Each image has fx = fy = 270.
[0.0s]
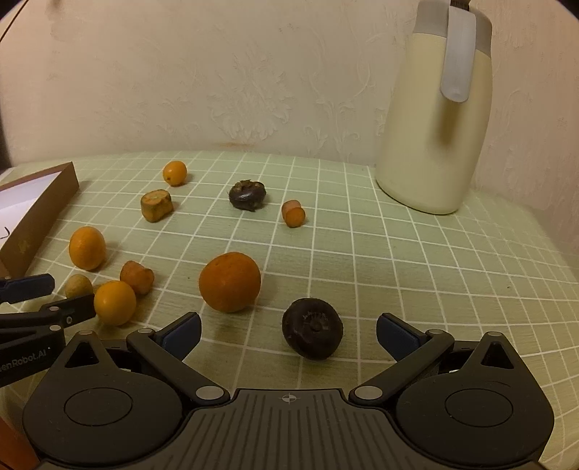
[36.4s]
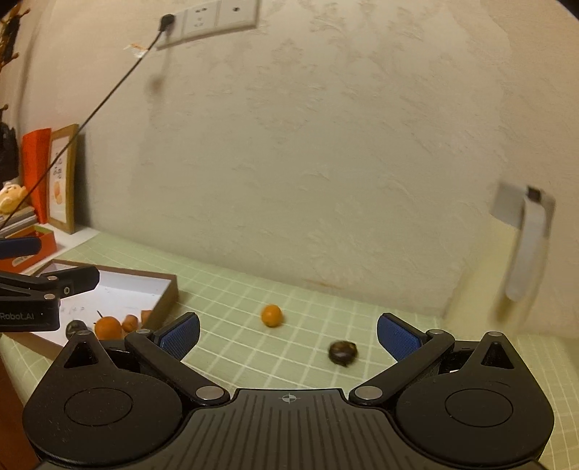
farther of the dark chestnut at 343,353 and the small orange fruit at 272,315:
small orange fruit
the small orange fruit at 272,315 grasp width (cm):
3.5
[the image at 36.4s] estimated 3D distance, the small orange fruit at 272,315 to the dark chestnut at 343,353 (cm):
12.0
